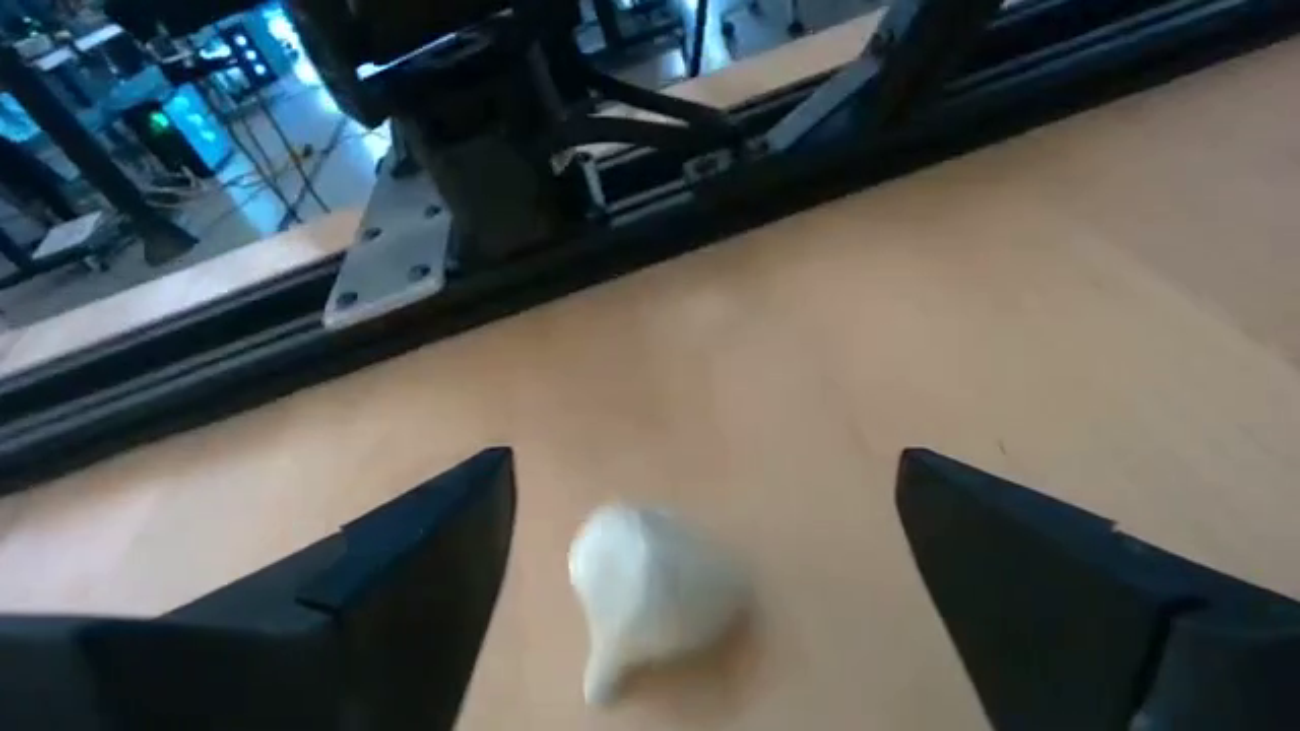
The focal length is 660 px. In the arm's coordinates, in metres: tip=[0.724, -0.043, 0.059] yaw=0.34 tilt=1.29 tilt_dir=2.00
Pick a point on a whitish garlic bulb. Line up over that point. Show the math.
Whitish garlic bulb: pixel (651, 589)
Spot straight below the gripper: (763, 609)
Error right in the picture ≈ -0.019 m
Error up in the picture ≈ -0.002 m
Picture right, in the arm's axes = (cos(yaw), sin(yaw)) = (cos(0.34), sin(0.34)) = (0.943, 0.333)
Picture up, in the arm's axes = (-sin(yaw), cos(yaw)) = (-0.333, 0.943)
Move = error right × picture right + error up × picture up = -0.019 × (0.943, 0.333) + (-0.002) × (-0.333, 0.943) = (-0.017, -0.008) m
Target = tip + move = (0.724, -0.043) + (-0.017, -0.008) = (0.707, -0.051) m
Length of the move = √((-0.017)² + (-0.008)²) = 0.019 m
Lined up before moving (within 0.02 m)? 0.019 < 0.02, so yes
